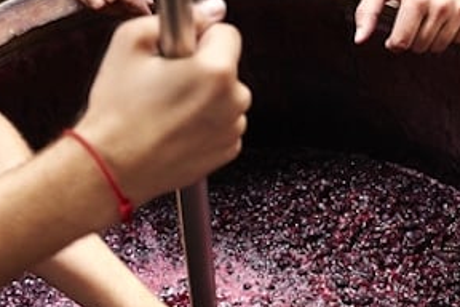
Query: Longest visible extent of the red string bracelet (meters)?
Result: about 0.067 m
